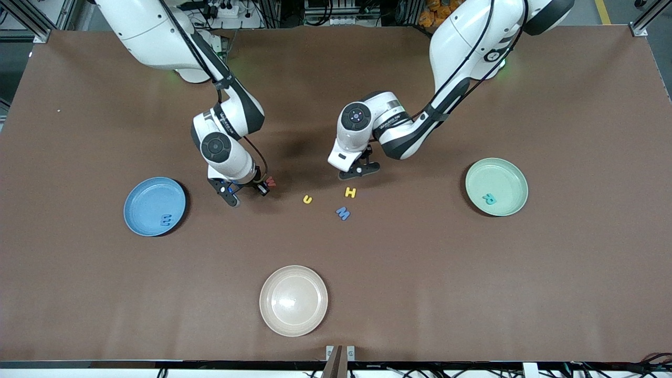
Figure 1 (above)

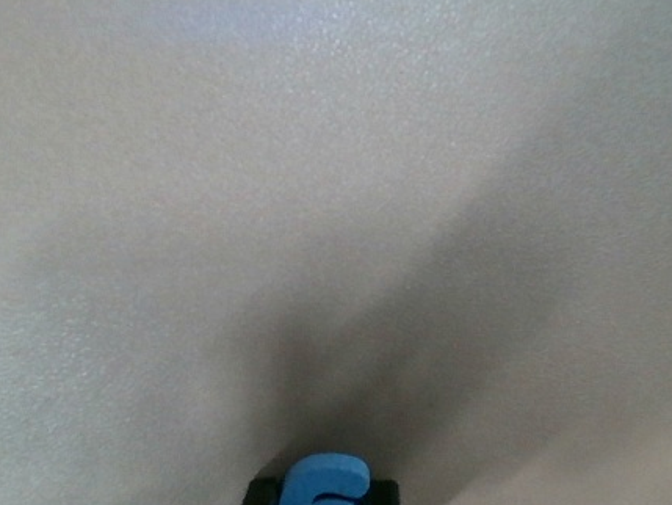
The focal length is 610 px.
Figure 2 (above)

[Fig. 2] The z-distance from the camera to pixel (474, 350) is 149 millimetres.
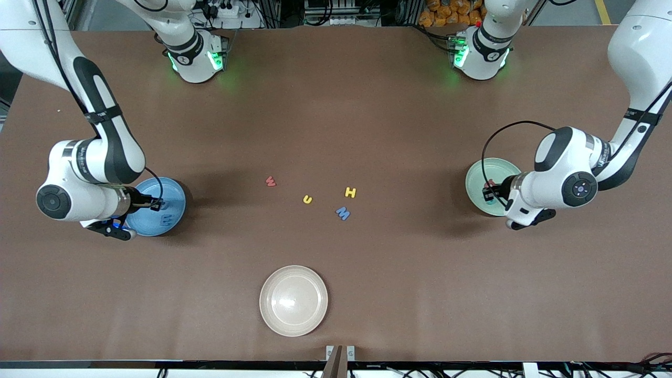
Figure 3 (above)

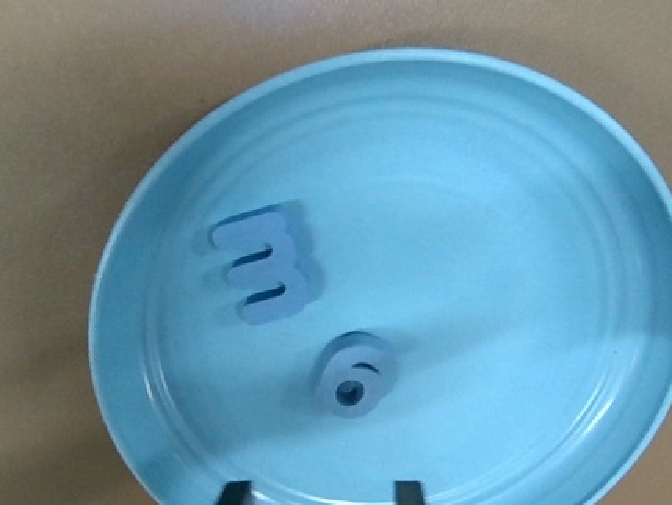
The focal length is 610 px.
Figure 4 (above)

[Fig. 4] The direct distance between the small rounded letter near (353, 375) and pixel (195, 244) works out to 73 millimetres.
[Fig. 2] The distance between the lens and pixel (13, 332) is 148 millimetres.
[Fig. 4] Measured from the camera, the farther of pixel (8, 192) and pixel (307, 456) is pixel (307, 456).
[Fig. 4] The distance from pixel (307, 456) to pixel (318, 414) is 19 millimetres.
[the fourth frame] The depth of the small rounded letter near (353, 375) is 218 millimetres.
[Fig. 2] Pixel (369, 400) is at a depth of 151 millimetres.
